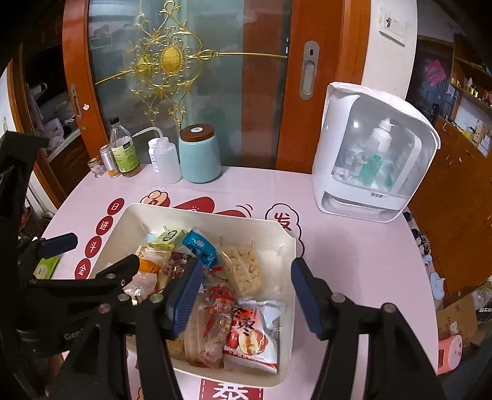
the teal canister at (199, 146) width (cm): 10.1
